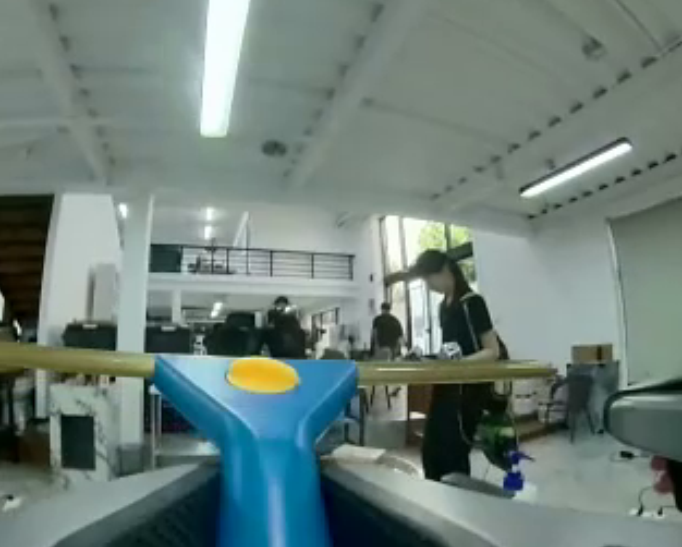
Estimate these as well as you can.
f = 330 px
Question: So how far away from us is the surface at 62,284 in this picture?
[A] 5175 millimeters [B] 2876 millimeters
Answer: [B]

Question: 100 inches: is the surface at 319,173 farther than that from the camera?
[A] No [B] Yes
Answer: [B]

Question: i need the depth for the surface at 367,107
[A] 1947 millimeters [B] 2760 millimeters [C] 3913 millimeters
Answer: [B]

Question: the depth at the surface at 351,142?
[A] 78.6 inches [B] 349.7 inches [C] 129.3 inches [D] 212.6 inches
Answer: [C]

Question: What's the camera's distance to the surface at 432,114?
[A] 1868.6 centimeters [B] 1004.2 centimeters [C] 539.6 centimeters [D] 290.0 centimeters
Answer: [D]

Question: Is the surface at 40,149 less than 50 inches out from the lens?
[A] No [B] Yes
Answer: [A]

